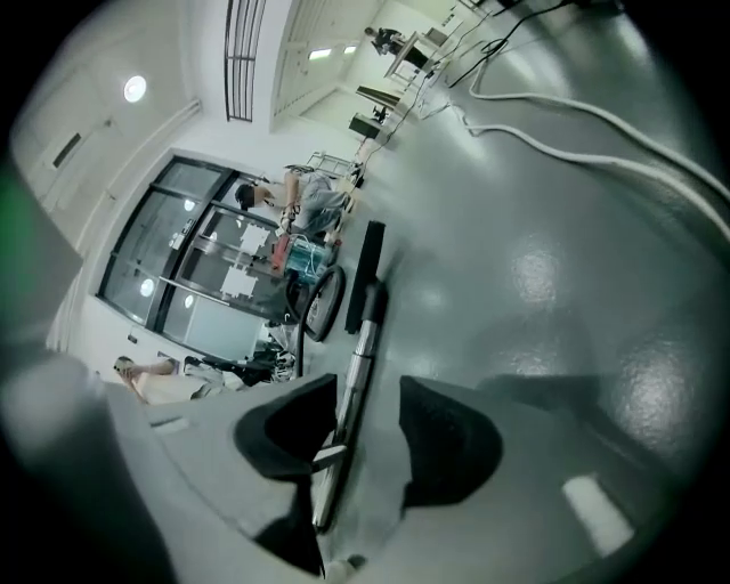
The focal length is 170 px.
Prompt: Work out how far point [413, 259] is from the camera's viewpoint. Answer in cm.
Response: I'd estimate 31.6 centimeters.

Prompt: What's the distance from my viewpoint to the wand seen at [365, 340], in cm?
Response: Roughly 33.4 centimeters from the viewpoint.

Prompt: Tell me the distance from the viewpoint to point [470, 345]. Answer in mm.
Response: Roughly 159 millimeters.

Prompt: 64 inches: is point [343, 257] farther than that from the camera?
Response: no

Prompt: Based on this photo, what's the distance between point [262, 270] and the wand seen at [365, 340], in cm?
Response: Roughly 323.7 centimeters in a straight line.

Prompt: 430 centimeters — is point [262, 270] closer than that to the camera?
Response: yes

